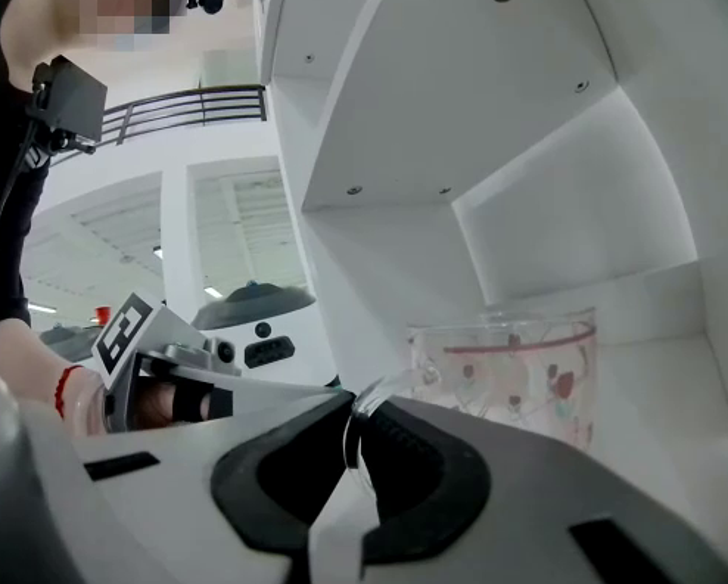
What depth does the camera see point <258, 103> at (feet)? A rough figure will do. Leave out the unit. -> 6
Less than 10 feet between the lens and point <208, 214>? Reply YES or NO. -> YES.
Tell me the distance from the viewpoint to point <210, 198>. (in feet) A rough figure will do. Leave out the unit. -> 6
Please compare point <335, 105> and point <242, 199> and say which is nearer to the camera. -> point <335, 105>
Could you work out the distance between point <210, 198> and point <335, 105> (feet)? A rough figure will do. Leave out the unit. -> 8
What is the distance between point <333, 286> and point <242, 199>, measured point to point (feet)? A rough figure will do. Leave out the unit. -> 9
For this image, is the camera closer to point <389, 133> or not, when compared with point <333, 286>? Reply YES or NO. -> YES.
